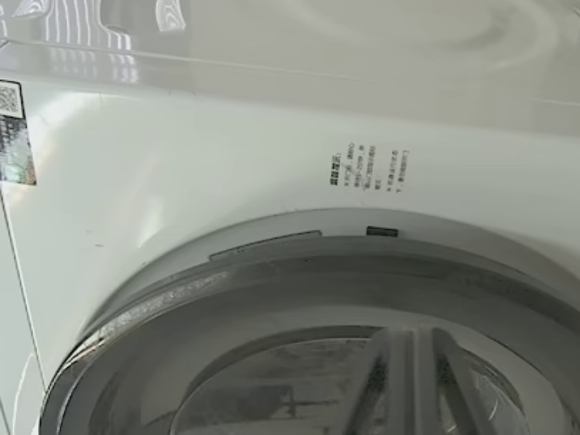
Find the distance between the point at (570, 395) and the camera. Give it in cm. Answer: Approx. 45.2 cm.
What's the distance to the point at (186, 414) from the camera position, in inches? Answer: Approx. 21.1 in.
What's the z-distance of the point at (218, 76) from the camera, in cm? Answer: Approx. 46.1 cm.
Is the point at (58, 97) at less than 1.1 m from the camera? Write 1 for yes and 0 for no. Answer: 1
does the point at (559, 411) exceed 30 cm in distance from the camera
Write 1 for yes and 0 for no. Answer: 1
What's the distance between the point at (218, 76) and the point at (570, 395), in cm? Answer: Approx. 31.6 cm.
